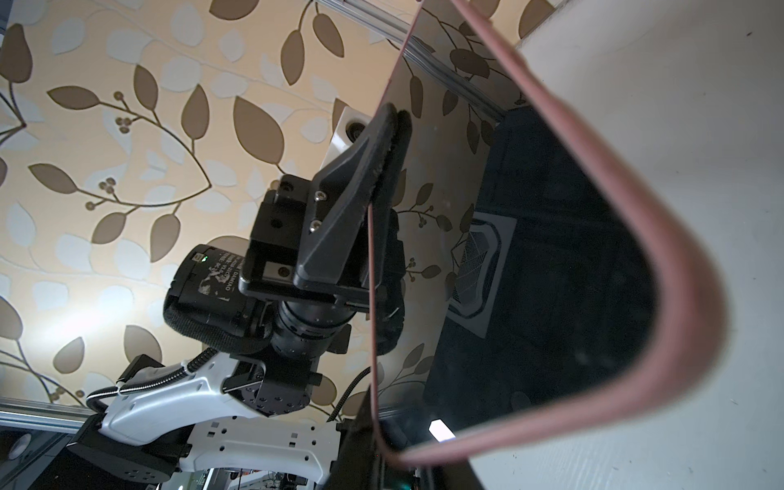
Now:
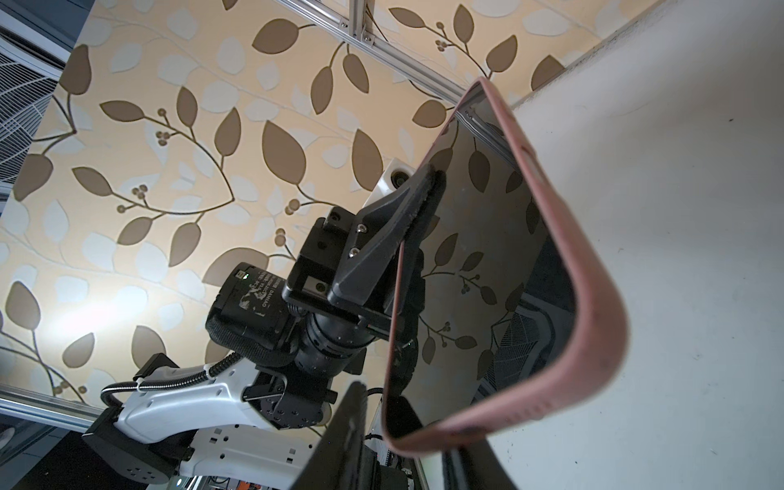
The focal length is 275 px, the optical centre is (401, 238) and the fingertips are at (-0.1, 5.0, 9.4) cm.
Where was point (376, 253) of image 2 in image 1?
[341, 222]
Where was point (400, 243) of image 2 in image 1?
[367, 206]
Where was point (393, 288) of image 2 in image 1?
[366, 258]
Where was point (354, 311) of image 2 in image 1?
[328, 291]
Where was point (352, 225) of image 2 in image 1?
[308, 194]
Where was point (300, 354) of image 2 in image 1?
[276, 338]
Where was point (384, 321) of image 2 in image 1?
[362, 295]
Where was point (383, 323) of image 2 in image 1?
[362, 297]
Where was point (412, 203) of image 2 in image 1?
[374, 155]
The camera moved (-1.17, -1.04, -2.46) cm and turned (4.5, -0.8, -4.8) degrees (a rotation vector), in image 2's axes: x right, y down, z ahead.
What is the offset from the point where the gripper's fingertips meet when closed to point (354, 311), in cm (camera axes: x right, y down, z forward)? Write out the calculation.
In image 1: (328, 291)
Lens distortion: small
Corrected for the turn = (328, 291) rotated by (-4.5, 0.8, 4.8) degrees = (326, 307)
Shift in x = 326 - 354 = -28 px
Pixels from centre = 326 - 401 = -75 px
Depth = (focal length * move right - pixels from centre * move ahead) / shift = (275 * (-1.17) - (-75) * (-2.46)) / (-28) = (-321.75 - 184.5) / (-28) = -506.25 / (-28) = 18.1 cm
Right of the camera ≈ -3.1 cm
Down from the camera ≈ 4.5 cm
Offset = (right, down, depth) - fingertips = (-3.1, 4.5, 18.1) - (-0.1, 5.0, 9.4) = (-3.0, -0.5, 8.7) cm
Would the fingertips close on that exact spot? no
